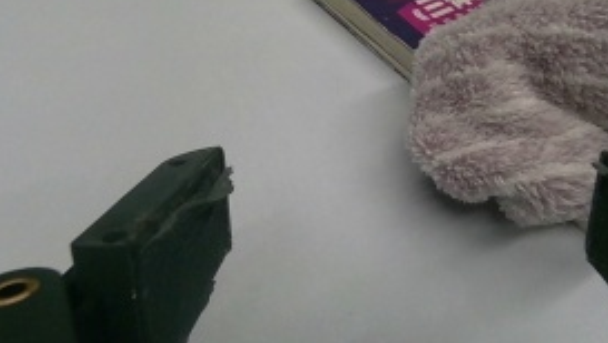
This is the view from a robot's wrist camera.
<question>So how much further back is the spot at (114, 108) than the spot at (533, 199), then? Use centimetres. Leave out the unit.</question>
<answer>6.3</answer>
<question>How far does the camera sit from the spot at (221, 87)? Use centimetres. Leave out the unit.</question>
<answer>20.6</answer>
<question>i need the depth for the spot at (477, 301)
Use centimetres. Leave out the unit.</question>
<answer>14.0</answer>
